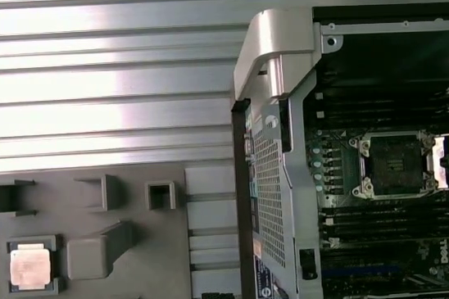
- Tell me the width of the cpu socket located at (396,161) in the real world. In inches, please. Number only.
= 3
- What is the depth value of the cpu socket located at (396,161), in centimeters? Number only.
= 36
